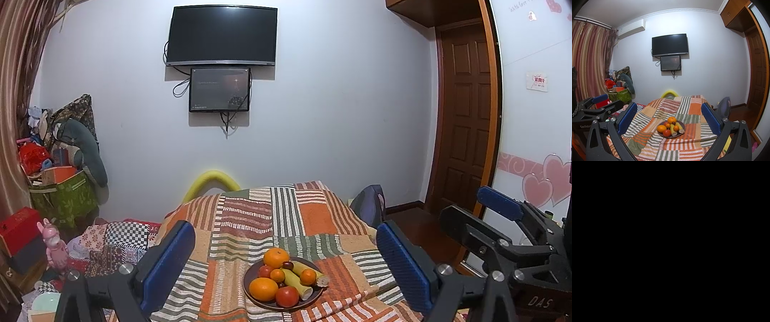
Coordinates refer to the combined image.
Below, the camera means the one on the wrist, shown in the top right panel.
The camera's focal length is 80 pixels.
Prompt: how far between the backpack at (724, 107) and the red tomato at (667, 132)
1: 2.05 meters 2: 1.33 meters 3: 3.15 meters 4: 4.83 meters
Response: 2

Prompt: Who is nearer to the camera, the cloth-covered table at (683, 106) or the red tomato at (667, 132)?
1: the red tomato 2: the cloth-covered table
Response: 1

Prompt: the depth at the backpack at (724, 107)?
1: 1.13 meters 2: 1.67 meters
Response: 1

Prompt: Which is closer: the surface at (674, 122), the surface at (650, 100)?
1: the surface at (650, 100) 2: the surface at (674, 122)
Response: 2

Prompt: In this picture, how far from the camera is the surface at (687, 67)?
1: 1.44 meters 2: 2.93 meters
Response: 1

Prompt: Quick one: the surface at (671, 84) or the surface at (645, 130), which is farther out from the camera?
1: the surface at (671, 84) 2: the surface at (645, 130)
Response: 1

Prompt: need distance the cloth-covered table at (683, 106) to the surface at (674, 122)
1: 0.14 meters 2: 0.27 meters
Response: 2

